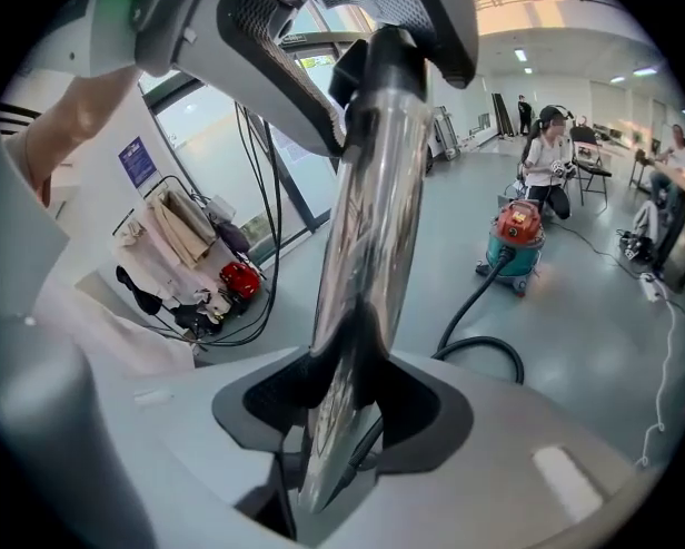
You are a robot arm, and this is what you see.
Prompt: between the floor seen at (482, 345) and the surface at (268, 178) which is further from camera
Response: The surface at (268, 178), it's more distant.

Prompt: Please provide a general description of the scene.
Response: The photo shows a bright indoor room with a smooth greyish floor, viewed through a wide-angle lens, with a shiny tube held by a gripper in the foreground. A red and teal canister machine with a black hose stands on the floor, and clothes hang from a rack on the left. Several people are visible towards the back and right of the room.

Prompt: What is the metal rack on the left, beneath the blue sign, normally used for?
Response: It is normally used for hanging garments such as coats and jackets.

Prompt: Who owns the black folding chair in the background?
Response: The photo cannot show that.

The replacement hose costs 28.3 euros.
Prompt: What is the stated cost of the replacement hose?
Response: The stated cost of the replacement hose is 28.3 euros.

